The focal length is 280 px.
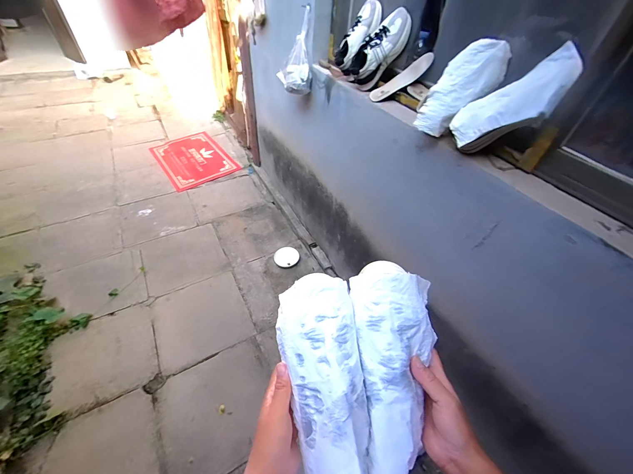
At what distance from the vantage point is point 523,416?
0.86 meters

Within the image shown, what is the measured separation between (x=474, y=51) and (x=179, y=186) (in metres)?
2.46

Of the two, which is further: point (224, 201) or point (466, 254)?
point (224, 201)

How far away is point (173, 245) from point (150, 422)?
110.5cm

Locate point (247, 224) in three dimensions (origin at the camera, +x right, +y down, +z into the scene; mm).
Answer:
(-553, -102, 2238)

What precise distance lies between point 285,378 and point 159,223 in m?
2.19

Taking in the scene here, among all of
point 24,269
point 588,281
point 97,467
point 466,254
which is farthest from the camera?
point 24,269

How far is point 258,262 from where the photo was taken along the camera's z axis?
78.55 inches

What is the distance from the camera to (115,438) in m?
1.26

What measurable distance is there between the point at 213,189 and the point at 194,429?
1880mm

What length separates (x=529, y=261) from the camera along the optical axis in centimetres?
72.0

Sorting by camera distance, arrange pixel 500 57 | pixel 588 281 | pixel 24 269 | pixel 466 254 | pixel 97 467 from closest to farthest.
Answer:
pixel 588 281 < pixel 500 57 < pixel 466 254 < pixel 97 467 < pixel 24 269

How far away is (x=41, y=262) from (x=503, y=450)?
280.7cm

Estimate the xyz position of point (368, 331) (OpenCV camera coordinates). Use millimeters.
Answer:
(68, 123, 364)

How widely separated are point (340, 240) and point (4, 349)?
182.7 cm

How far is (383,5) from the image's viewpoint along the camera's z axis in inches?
42.99

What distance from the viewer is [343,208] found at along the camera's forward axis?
150.0 cm

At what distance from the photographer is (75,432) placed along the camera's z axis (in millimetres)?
1265

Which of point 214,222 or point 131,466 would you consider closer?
point 131,466

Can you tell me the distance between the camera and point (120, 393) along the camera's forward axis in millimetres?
1373

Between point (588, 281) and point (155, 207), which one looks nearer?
point (588, 281)

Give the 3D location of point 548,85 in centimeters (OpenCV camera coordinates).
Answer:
(50.2, -33.0, 60.4)

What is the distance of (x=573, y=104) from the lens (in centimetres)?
65.1
